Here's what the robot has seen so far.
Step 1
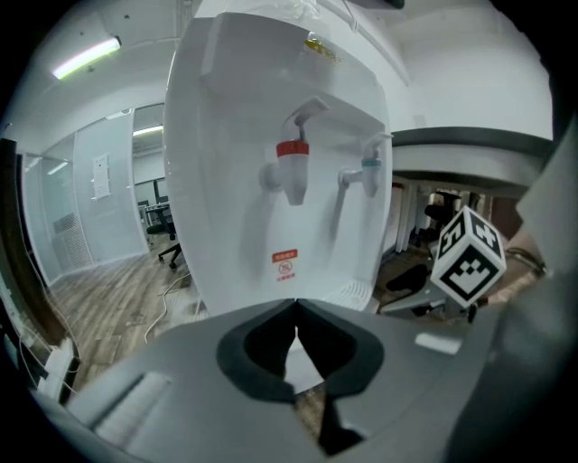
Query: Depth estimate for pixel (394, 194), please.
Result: The range from the camera to pixel (394, 194) is 909 mm.
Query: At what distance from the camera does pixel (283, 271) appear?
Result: Judging by eye, pixel (283, 271) is 167 mm from the camera.
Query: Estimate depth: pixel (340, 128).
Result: The camera is separated from pixel (340, 128) by 149 mm.
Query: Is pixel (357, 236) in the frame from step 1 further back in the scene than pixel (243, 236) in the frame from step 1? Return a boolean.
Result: True
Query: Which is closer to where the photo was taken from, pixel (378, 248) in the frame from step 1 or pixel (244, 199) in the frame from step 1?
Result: Depth-wise, of pixel (378, 248) in the frame from step 1 and pixel (244, 199) in the frame from step 1, the nearer is pixel (244, 199) in the frame from step 1.
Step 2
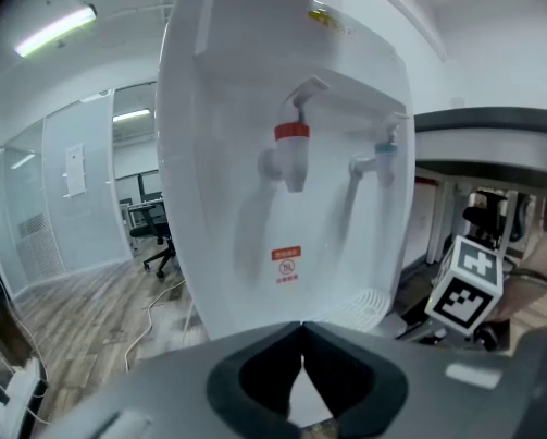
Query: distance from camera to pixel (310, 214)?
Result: The depth of pixel (310, 214) is 176 mm.
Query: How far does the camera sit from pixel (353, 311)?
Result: Pixel (353, 311) sits 202 mm from the camera.
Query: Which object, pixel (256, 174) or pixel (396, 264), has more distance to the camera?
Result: Of pixel (256, 174) and pixel (396, 264), the camera is farther from pixel (396, 264).
